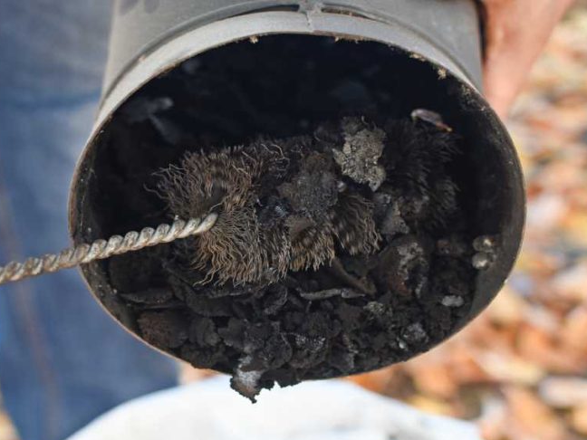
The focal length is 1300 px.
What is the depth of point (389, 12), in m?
0.403
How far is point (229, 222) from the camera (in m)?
0.428
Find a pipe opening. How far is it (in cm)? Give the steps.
Position in the image: (279, 117)
Opposite edges: (79, 210), (520, 206)
Span in the image = √((520 − 79)² + (210 − 206)²) = 441 px
True span ≈ 15.0 cm
Distance from the camera = focal length × true span / span in the image = 1300 × 15.0 / 441 = 44.2 cm
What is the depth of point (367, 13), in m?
0.397
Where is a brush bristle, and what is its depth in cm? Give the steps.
Position in the image: (307, 196)
Opposite edges: (177, 215), (455, 151)
Span in the image = √((455 − 177)² + (215 − 151)²) = 285 px
True span ≈ 9.4 cm
Distance from the camera = focal length × true span / span in the image = 1300 × 9.4 / 285 = 42.9 cm
